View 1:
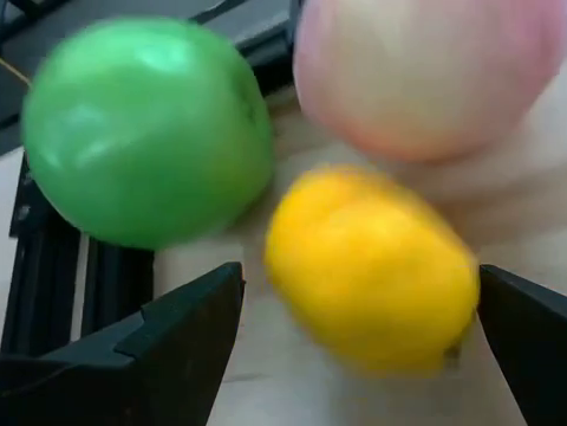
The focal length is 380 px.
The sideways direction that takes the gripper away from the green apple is right.
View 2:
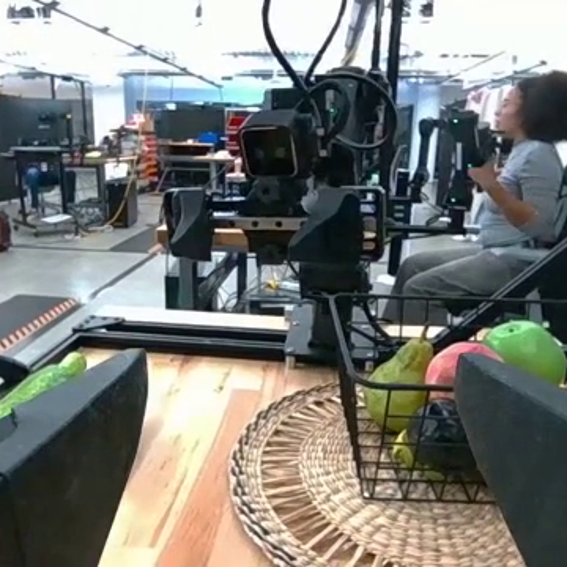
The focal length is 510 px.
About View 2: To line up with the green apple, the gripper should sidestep right.
